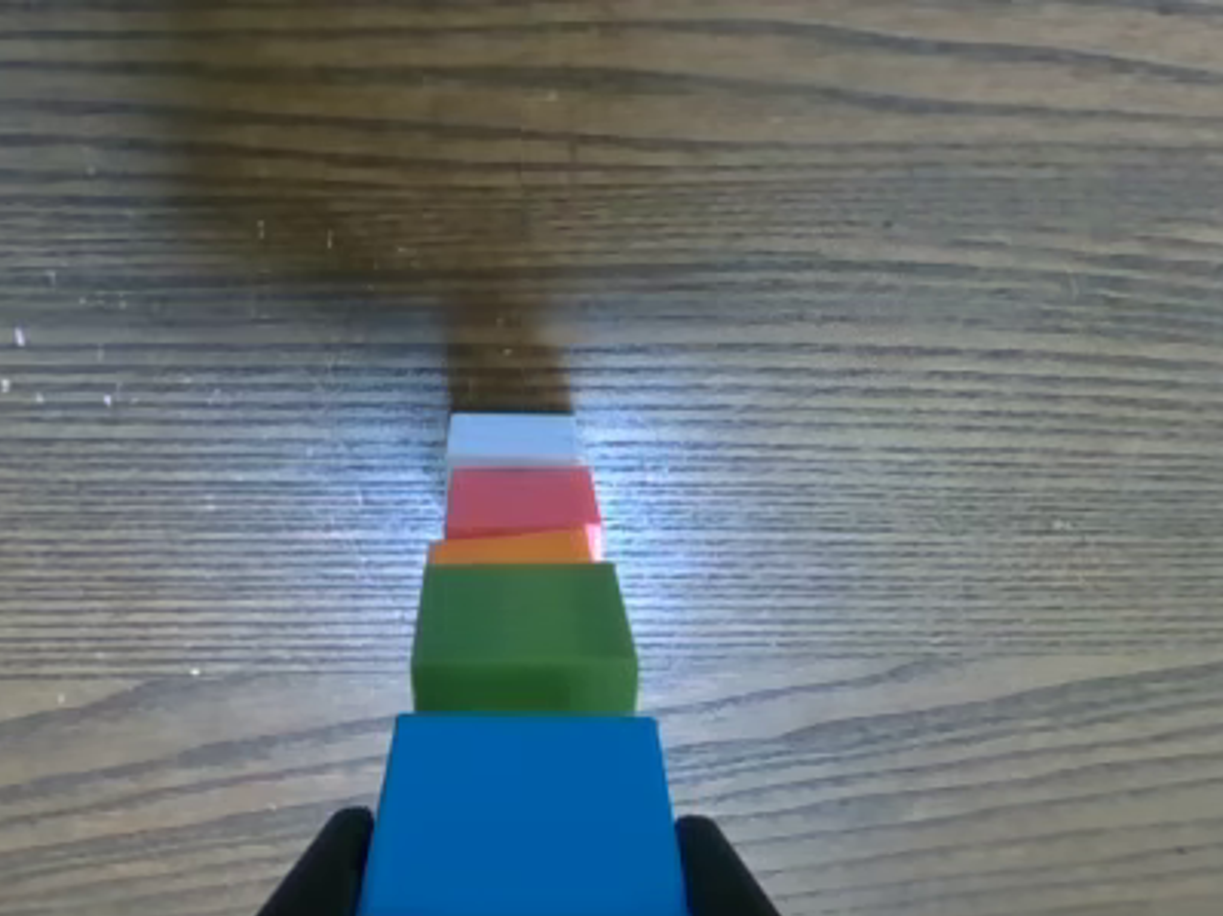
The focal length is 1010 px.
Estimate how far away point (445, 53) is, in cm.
18.0
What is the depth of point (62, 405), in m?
0.204
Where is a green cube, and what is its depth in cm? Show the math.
Position in the image: (525, 647)
Edge pixels: (415, 638), (629, 638)
Apparent span = 629 - 415 = 214 px
Physical span ≈ 2.6 cm
Distance = focal length · physical span / apparent span = 1010 · 2.6 / 214 = 12.3 cm
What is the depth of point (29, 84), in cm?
18.0
